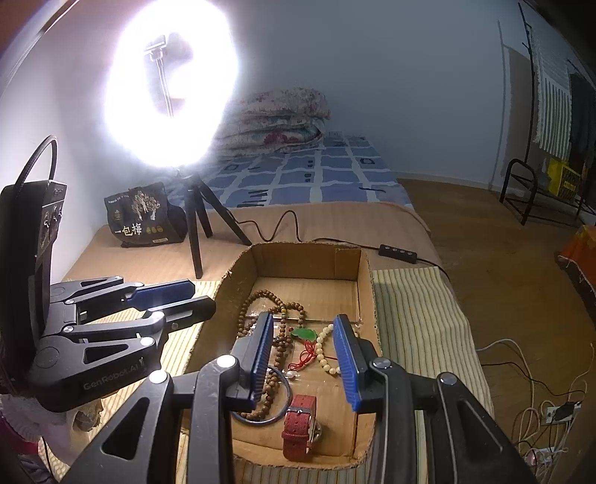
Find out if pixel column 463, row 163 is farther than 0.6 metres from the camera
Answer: Yes.
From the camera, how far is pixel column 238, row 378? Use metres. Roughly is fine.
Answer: It's roughly 0.07 metres from the lens.
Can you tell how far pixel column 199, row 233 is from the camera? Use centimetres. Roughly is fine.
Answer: Its depth is about 50 centimetres.
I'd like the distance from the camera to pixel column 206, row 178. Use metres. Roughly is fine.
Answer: Looks like 0.85 metres.
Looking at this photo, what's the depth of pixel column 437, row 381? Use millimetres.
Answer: Roughly 63 millimetres.
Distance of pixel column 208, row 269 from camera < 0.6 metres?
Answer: Yes.
